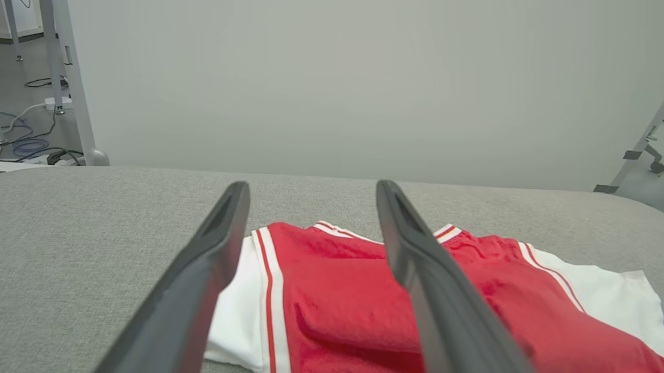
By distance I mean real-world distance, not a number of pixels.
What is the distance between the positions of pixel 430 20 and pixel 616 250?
0.431m

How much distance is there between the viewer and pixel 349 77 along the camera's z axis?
1.962 feet

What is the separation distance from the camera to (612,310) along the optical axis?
324mm

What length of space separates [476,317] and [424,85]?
0.614 metres

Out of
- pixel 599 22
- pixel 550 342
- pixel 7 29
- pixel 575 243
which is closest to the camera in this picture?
pixel 550 342

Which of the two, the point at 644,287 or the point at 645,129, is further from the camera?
the point at 645,129

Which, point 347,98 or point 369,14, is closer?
point 369,14

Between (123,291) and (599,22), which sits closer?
(123,291)

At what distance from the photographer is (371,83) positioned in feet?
2.000

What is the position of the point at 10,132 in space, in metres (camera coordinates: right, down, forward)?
(-1.222, -0.202, 1.066)

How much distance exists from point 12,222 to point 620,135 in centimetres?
104.8

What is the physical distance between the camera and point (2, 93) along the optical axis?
1.351 meters

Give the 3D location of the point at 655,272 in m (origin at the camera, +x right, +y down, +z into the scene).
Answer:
(0.374, 0.100, 0.395)

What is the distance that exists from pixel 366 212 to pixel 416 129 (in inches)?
13.51

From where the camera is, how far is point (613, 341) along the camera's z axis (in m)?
0.220

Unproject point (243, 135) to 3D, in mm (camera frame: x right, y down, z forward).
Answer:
(-183, -106, 643)

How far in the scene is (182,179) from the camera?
396mm

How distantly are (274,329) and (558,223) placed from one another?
0.423 m

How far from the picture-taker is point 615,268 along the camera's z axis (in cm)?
38.6

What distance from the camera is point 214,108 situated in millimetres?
606

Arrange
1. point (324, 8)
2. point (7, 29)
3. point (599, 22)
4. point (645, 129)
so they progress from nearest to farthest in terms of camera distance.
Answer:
point (324, 8) → point (599, 22) → point (645, 129) → point (7, 29)

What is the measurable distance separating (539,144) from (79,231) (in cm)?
82.1

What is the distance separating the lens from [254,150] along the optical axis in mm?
664
